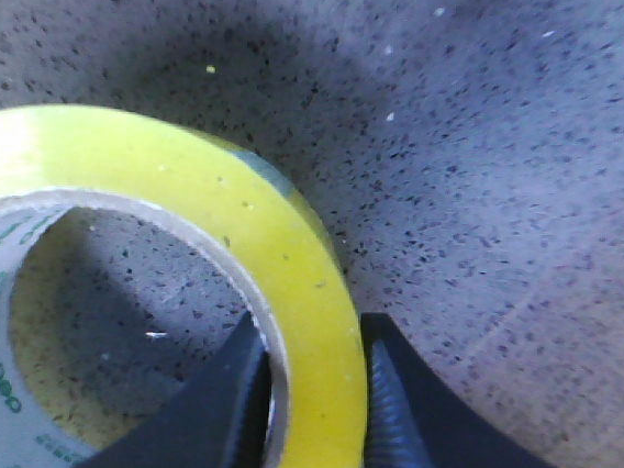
Looking at the spot at x=527, y=193 and the spot at x=39, y=124, what sits nearer the lens is the spot at x=39, y=124.
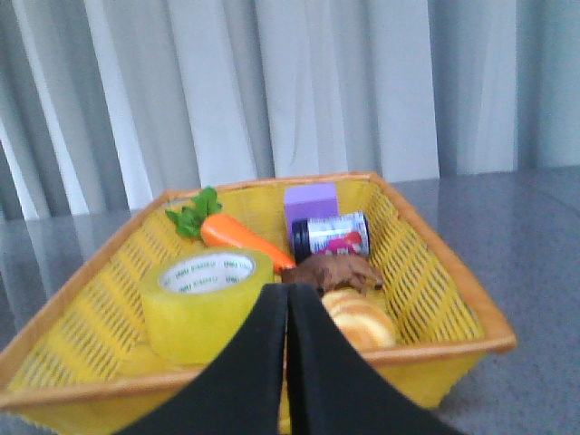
Looking at the spot at x=190, y=88 and the spot at x=203, y=310, what sits nearer the lens is the spot at x=203, y=310.
